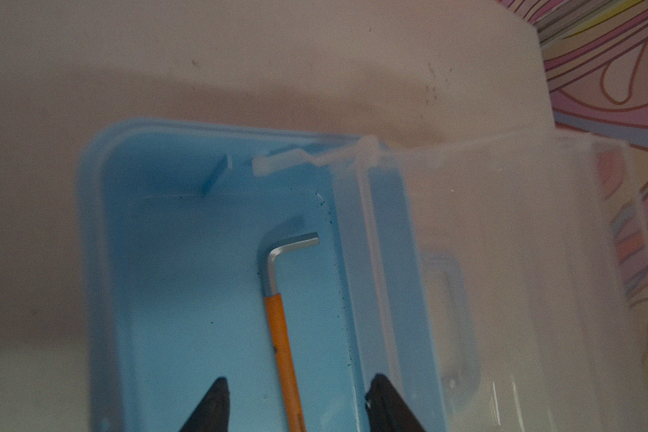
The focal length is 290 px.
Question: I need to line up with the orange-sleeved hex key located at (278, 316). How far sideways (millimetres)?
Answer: left 11 mm

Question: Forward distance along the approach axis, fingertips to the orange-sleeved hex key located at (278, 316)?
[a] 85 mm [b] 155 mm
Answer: [a] 85 mm

